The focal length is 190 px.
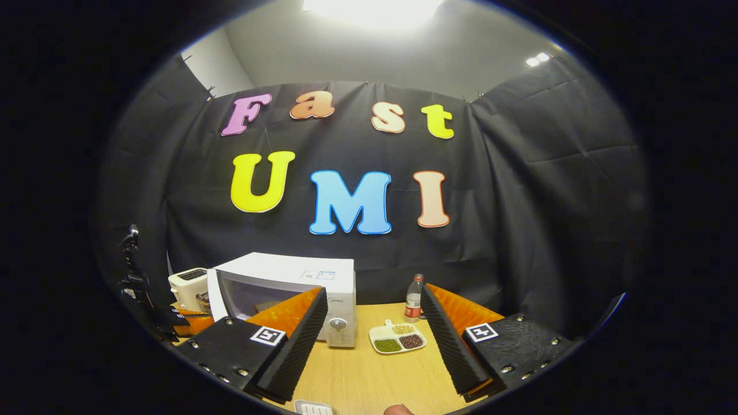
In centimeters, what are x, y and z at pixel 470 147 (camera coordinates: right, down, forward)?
(55.9, -40.2, 86.9)

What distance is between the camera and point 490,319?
76mm

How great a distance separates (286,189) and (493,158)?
1.047m

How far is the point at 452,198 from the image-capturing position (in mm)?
835

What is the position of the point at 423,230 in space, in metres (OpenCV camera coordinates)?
(0.238, 0.098, 0.804)

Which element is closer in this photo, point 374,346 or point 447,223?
point 374,346

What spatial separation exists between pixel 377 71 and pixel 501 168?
108.8cm

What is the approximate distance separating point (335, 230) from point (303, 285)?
397mm

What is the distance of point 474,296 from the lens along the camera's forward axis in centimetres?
74.1

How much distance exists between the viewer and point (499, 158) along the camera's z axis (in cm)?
77.2

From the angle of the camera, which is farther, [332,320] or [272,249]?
[272,249]

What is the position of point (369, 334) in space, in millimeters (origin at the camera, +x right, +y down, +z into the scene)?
(-1, 425, 450)

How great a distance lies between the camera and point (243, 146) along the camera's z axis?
0.709 metres

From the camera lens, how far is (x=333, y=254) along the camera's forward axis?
0.749 meters

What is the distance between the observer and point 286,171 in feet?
2.417

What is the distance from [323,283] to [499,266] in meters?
0.843

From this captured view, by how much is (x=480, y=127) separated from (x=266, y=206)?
1.248 m

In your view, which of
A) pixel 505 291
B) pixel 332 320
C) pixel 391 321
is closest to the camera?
pixel 332 320

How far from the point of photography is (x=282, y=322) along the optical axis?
0.083 metres

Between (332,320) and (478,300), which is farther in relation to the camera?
(478,300)

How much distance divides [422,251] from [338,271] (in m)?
0.430

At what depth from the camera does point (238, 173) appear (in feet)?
2.289

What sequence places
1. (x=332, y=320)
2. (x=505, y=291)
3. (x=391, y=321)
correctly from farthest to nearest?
(x=505, y=291) → (x=391, y=321) → (x=332, y=320)
